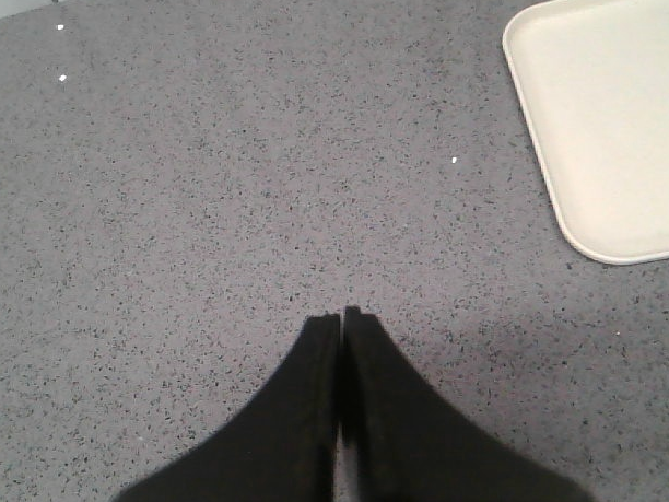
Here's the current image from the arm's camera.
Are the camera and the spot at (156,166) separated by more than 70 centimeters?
No.
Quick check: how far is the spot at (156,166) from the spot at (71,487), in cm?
24.4 centimeters.
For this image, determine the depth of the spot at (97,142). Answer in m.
0.484 meters.
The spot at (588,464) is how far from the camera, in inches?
11.6 inches.
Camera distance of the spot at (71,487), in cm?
36.0 centimeters.
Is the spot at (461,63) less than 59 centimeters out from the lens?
Yes.
